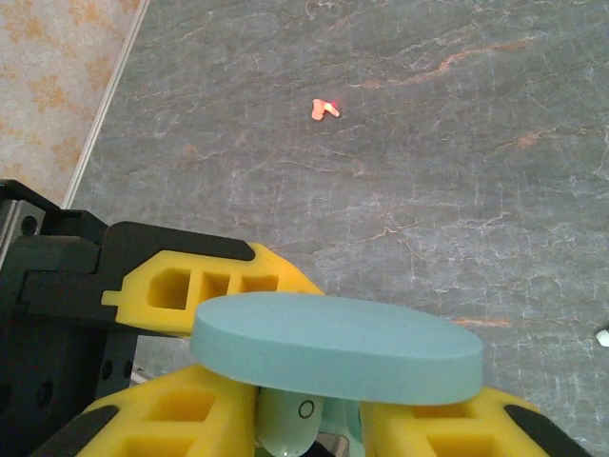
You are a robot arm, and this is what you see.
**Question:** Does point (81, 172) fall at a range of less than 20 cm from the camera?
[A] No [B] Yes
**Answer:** A

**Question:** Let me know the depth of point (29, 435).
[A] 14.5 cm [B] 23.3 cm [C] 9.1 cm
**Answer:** C

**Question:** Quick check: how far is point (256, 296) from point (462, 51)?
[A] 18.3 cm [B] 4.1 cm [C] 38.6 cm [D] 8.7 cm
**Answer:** C

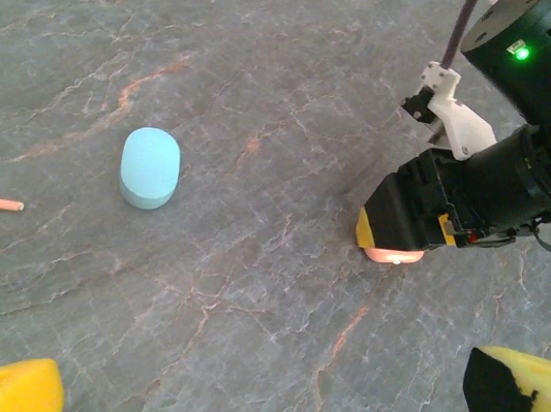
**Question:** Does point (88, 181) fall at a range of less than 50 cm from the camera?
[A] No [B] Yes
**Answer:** B

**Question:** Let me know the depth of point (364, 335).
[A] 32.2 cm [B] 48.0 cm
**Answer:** A

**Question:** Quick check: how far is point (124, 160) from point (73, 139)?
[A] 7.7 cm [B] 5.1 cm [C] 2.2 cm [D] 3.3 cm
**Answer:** B

